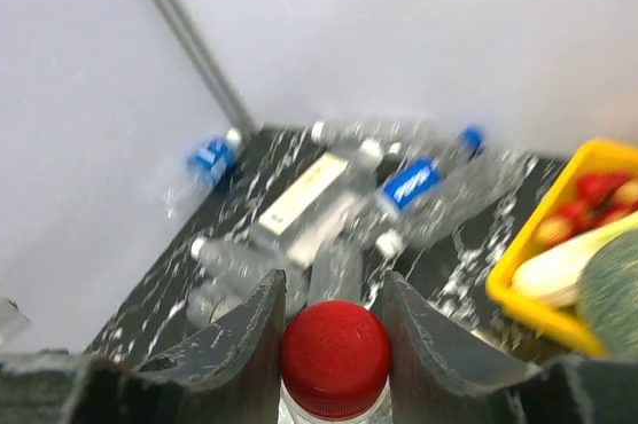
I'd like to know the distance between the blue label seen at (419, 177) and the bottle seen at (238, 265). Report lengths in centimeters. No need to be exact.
27 cm.
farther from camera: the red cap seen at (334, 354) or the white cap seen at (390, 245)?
The white cap.
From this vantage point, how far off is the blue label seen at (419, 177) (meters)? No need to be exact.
0.60 m.
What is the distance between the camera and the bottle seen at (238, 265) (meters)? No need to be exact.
0.61 m.
